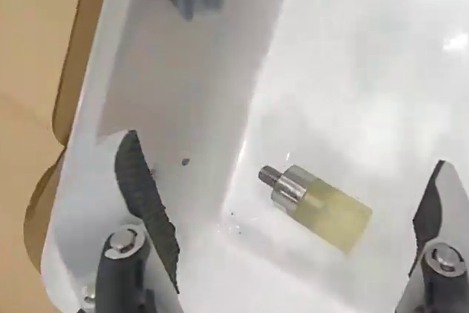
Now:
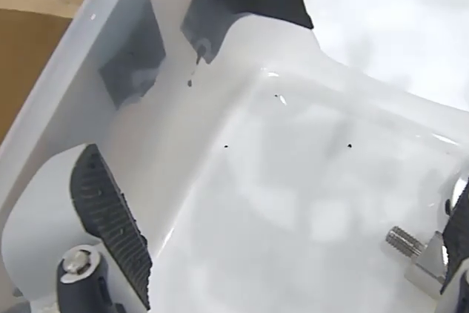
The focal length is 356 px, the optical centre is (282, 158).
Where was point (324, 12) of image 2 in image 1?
out of view
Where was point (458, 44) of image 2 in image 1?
out of view
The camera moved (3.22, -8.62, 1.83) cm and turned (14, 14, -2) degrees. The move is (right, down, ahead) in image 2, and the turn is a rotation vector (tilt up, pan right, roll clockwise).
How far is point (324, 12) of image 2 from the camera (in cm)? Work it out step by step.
Match in image 1: out of view, so can't triangulate
Depth by eye: about 19.8 cm
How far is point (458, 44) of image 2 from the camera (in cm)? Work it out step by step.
Match in image 1: out of view, so can't triangulate
Depth by eye: about 18.1 cm
